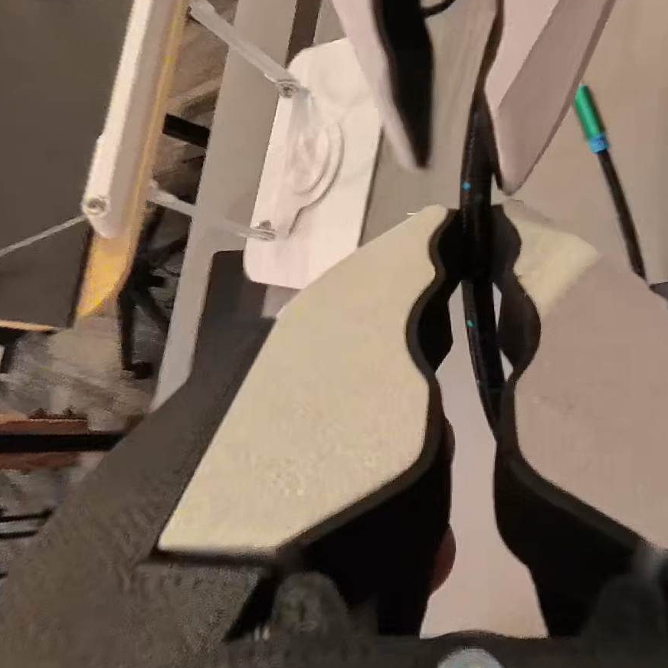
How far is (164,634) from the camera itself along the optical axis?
0.07 m

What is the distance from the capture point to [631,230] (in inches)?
11.54

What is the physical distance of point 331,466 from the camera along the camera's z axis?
0.247 feet

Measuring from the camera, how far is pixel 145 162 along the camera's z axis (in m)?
0.42

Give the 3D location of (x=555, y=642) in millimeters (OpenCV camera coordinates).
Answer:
(19, 25, 52)

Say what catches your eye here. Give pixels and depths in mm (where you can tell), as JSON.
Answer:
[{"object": "black hdmi cable", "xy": [476, 313]}, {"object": "green plug", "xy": [591, 122], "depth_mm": 317}]

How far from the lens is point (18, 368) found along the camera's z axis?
3.83m

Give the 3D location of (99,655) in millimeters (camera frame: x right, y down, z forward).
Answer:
(-19, 27, 65)

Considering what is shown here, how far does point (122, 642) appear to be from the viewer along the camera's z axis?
6.5cm

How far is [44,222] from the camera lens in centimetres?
42.0

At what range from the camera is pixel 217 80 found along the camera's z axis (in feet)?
8.10
